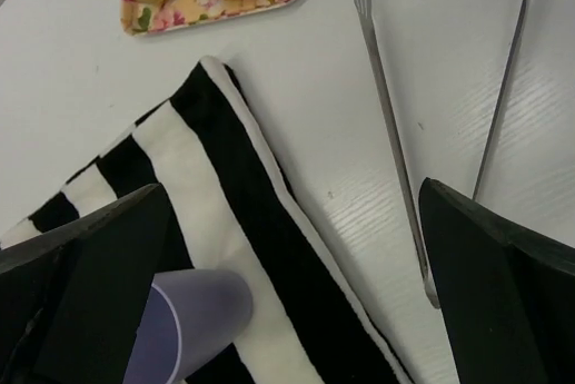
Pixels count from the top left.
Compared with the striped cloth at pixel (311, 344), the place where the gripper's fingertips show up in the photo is higher.
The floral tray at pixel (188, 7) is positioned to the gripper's left.
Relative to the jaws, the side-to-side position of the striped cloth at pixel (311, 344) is 0.3 in right.
